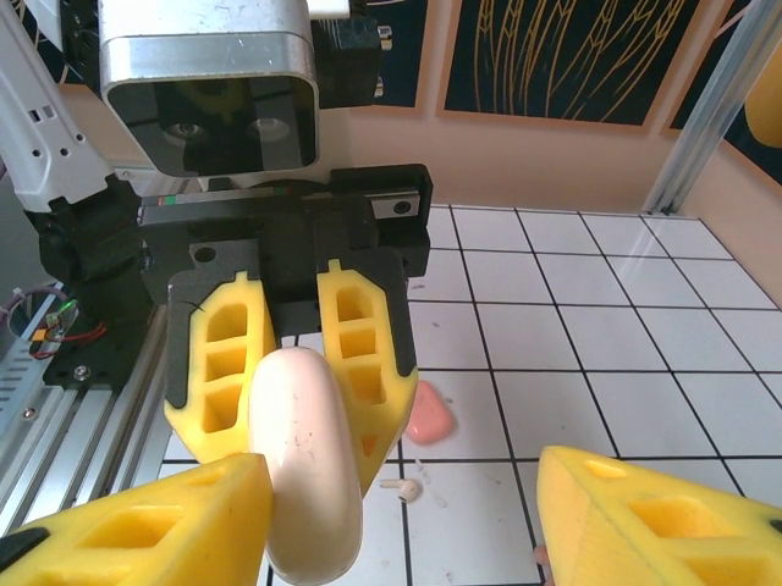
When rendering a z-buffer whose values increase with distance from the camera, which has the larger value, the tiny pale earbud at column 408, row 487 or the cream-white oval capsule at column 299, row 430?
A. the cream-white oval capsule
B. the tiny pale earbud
B. the tiny pale earbud

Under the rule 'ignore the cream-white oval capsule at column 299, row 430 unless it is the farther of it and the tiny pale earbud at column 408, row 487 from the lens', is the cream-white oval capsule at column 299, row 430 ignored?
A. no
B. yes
B. yes

